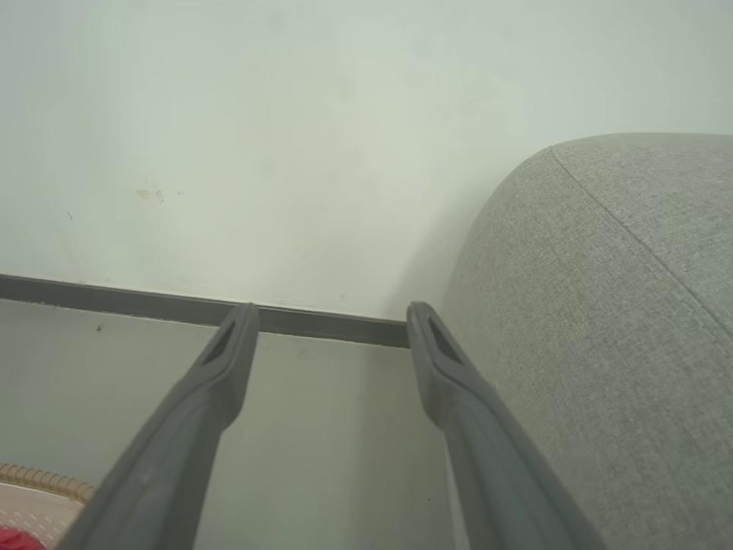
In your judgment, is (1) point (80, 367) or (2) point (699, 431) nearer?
(2) point (699, 431)

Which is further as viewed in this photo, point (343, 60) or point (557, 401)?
point (343, 60)

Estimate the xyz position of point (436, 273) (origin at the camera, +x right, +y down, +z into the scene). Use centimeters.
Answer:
(8.7, -0.3, 47.4)

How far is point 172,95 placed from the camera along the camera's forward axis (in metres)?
0.39

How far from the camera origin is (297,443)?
0.42 m

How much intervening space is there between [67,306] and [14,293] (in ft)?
0.33

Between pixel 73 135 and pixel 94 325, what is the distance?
0.945 feet

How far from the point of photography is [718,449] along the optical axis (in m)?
0.10

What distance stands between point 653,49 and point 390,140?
0.23 meters

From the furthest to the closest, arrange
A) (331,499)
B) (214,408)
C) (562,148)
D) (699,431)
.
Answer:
1. (331,499)
2. (562,148)
3. (699,431)
4. (214,408)

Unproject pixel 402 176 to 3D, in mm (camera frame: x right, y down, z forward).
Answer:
(37, -104, 408)

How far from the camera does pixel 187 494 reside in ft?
0.20

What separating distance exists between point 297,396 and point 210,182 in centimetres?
28.4

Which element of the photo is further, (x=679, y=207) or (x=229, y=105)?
(x=229, y=105)

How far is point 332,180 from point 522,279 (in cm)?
25.2

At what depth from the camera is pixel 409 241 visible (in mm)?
451

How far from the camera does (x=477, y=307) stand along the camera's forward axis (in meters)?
0.29

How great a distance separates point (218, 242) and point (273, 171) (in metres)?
0.13

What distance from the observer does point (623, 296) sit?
6.29 inches

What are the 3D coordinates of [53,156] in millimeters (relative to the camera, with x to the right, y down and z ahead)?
(-380, -145, 438)

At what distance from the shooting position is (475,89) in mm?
352

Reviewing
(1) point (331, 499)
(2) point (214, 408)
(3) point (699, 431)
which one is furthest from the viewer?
(1) point (331, 499)

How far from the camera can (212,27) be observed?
348 millimetres
